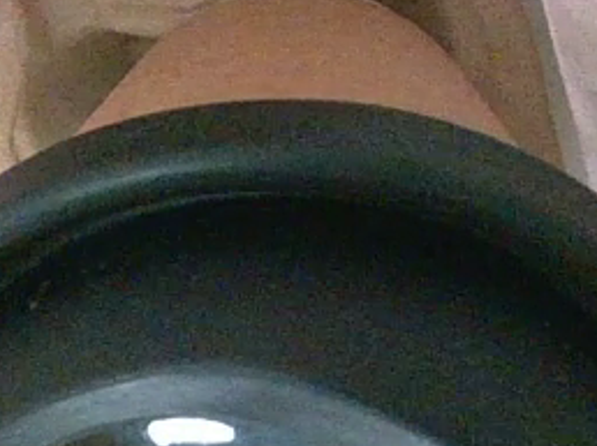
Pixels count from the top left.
**Question:** Estimate, in the real 3D scene, the distance from the surface at <568, 421> to the black-lidded cup at <283, 442>. (Unit: centimeters)
**Answer:** 2.4 cm

**Question:** I want to know how far the surface at <135, 12> is from the camera. (Unit: centimeters)
**Answer:** 19.5 cm

**Question:** Please tell me the depth of the black-lidded cup at <283, 442> as seen from the camera. (Unit: centimeters)
**Answer:** 7.1 cm

**Question:** Depth of the surface at <558, 257> from the viewer (centimeters)?
**Answer:** 7.9 cm

**Question:** How far is the surface at <135, 12> from the surface at <301, 139> (centimeters)?
**Answer:** 13.0 cm

